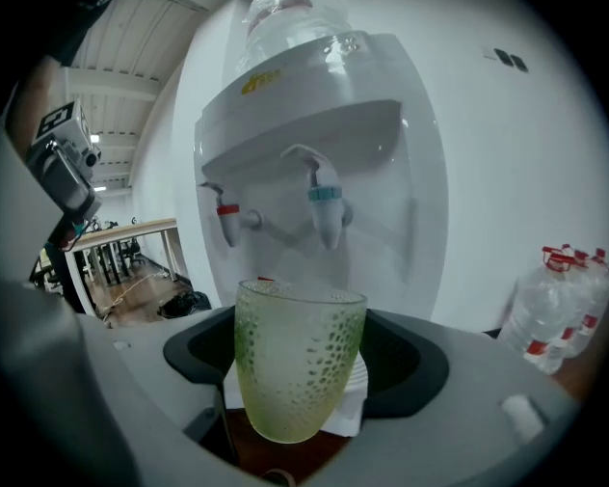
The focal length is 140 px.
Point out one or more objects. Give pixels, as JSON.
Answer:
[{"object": "cup", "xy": [298, 360]}, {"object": "blue tap", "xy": [327, 205]}]

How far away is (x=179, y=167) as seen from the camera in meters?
0.541

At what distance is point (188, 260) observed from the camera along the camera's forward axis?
0.698 m

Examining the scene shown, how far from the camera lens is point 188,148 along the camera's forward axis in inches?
18.77

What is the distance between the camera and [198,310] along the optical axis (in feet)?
1.972

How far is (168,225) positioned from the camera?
2.790ft

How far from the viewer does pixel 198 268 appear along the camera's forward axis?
0.648m

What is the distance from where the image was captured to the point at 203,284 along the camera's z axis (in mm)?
672
